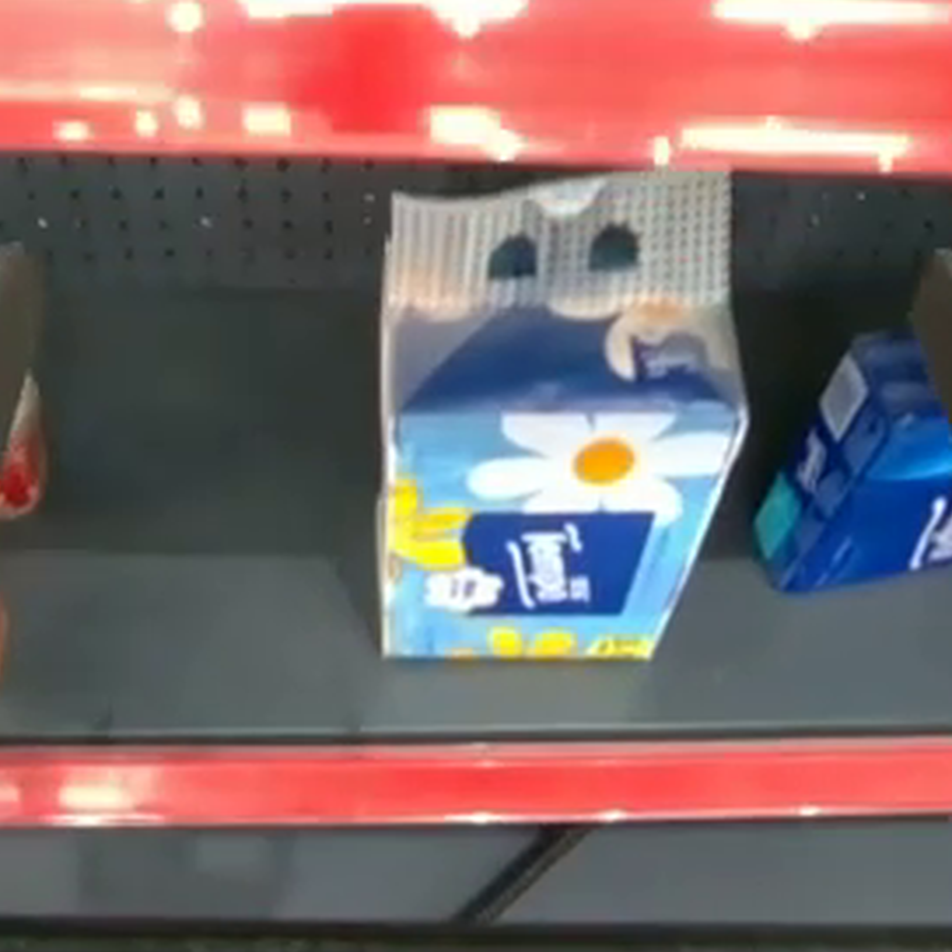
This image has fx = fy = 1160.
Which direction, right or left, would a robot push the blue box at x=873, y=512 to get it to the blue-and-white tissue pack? Left.
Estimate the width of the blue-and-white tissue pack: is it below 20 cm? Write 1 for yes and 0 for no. 1
